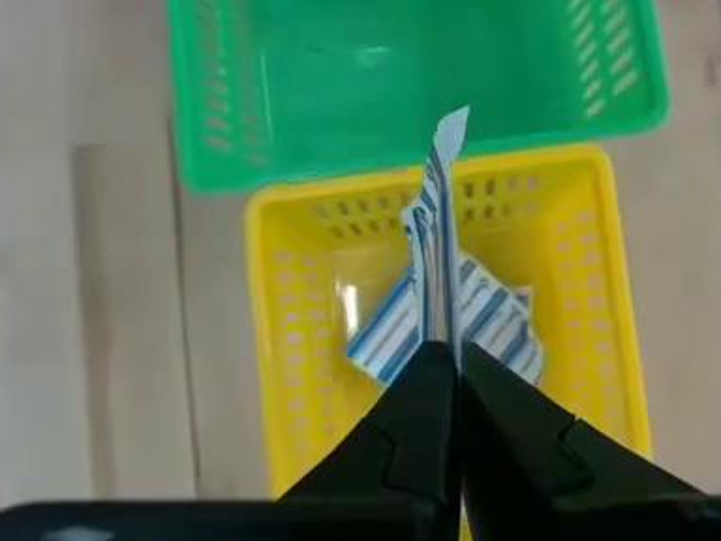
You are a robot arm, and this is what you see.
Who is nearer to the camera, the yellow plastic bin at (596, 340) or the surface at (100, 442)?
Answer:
yellow plastic bin at (596, 340)
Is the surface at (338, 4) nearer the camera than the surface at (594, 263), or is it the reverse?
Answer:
surface at (594, 263)
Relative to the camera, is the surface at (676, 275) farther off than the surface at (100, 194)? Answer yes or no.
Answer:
No.
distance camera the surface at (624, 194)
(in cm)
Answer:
23.1
